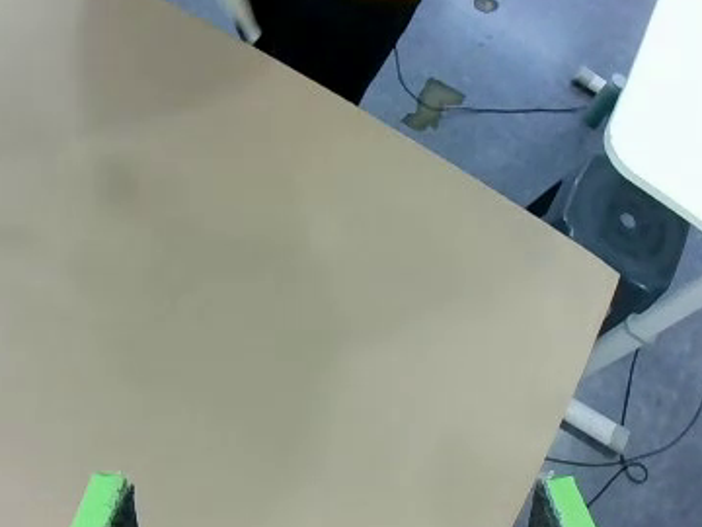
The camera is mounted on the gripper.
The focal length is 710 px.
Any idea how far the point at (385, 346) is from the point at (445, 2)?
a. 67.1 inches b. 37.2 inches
a.
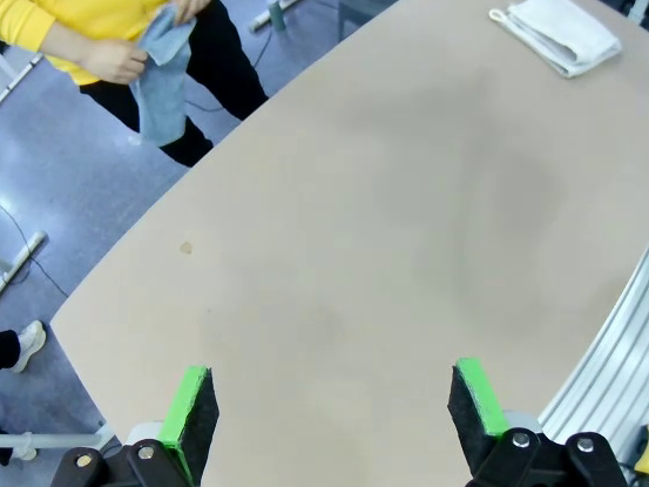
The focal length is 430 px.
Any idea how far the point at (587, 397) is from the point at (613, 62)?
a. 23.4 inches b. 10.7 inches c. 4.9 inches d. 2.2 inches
a.
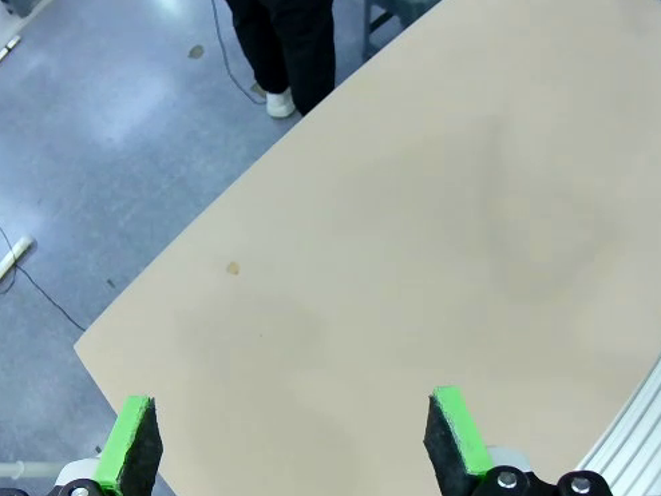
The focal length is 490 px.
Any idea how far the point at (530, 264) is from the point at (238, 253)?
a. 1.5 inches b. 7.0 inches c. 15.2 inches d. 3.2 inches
c.
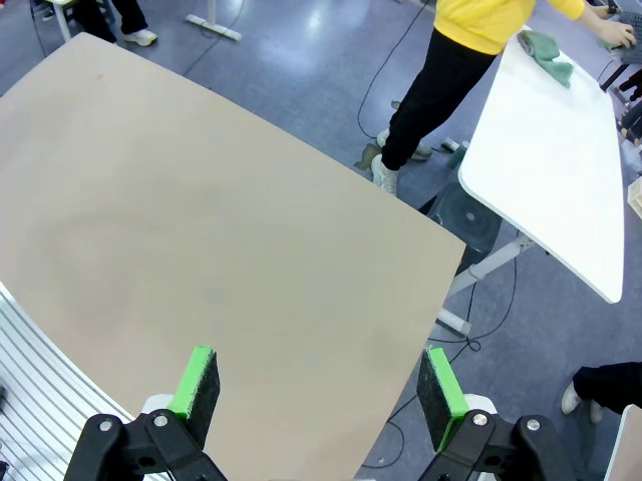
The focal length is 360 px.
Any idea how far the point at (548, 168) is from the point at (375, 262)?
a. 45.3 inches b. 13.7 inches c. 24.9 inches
c.
